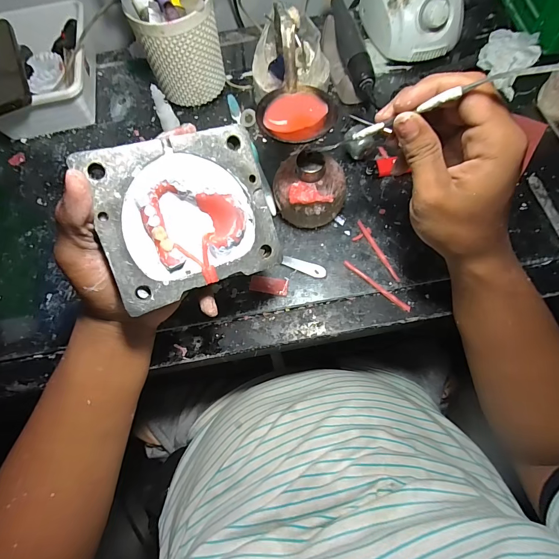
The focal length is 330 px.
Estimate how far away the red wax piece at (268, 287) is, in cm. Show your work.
Opposite edges: (249, 282), (288, 288)
Physical size: about 4.0 cm
Size in the image = sqrt((288 - 249)^2 + (288 - 282)^2) = 39 px
Distance from the camera = focal length * physical size / size in the image = 330 * 4.0 / 39 = 33.8 cm
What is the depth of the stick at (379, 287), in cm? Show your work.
Opposite edges: (343, 263), (410, 311)
Physical size: about 8.4 cm
Size in the image = sqrt((410 - 343)^2 + (311 - 263)^2) = 82 px
Distance from the camera = focal length * physical size / size in the image = 330 * 8.4 / 82 = 33.8 cm
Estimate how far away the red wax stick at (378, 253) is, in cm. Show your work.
Opposite edges: (358, 219), (396, 281)
Physical size: about 7.7 cm
Size in the image = sqrt((396 - 358)^2 + (281 - 219)^2) = 73 px
Distance from the camera = focal length * physical size / size in the image = 330 * 7.7 / 73 = 34.8 cm
